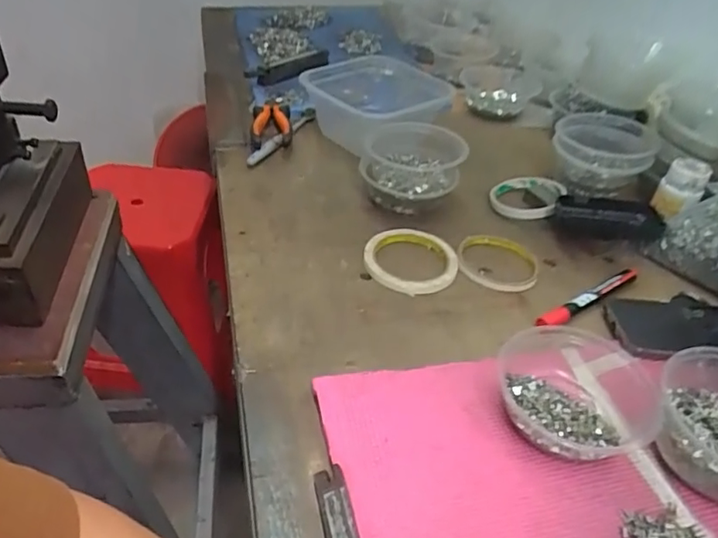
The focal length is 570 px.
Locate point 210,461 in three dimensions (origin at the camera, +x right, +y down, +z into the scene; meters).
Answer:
(-0.261, 0.340, 0.994)

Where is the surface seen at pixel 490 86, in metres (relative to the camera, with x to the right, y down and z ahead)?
(0.218, -0.302, 0.970)

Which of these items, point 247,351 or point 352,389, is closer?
point 352,389

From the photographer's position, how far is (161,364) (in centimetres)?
94.3

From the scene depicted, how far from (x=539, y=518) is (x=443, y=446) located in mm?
77

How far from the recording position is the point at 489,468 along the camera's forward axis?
41.6 cm

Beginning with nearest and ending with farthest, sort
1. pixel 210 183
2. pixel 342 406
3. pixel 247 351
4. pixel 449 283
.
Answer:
pixel 342 406 < pixel 247 351 < pixel 449 283 < pixel 210 183

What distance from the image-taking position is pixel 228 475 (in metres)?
1.080

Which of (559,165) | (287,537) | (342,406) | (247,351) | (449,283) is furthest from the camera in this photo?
(559,165)

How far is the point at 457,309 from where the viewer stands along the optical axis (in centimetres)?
55.9

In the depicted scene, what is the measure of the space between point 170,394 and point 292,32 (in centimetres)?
67.4

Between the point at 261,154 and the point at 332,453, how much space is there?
441mm

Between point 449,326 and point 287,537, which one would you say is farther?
point 449,326

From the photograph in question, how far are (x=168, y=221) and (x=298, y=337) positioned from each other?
0.673m

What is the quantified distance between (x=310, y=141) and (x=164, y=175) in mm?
470

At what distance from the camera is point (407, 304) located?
1.838 ft

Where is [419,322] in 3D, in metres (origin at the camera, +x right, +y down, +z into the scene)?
(0.056, 0.050, 0.540)

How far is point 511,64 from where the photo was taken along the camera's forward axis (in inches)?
40.29

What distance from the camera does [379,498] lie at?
390 millimetres

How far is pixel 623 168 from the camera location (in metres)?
0.698

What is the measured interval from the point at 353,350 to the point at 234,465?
672 millimetres

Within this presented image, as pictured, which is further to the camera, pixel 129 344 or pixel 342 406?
pixel 129 344

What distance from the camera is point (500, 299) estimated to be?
1.912 feet
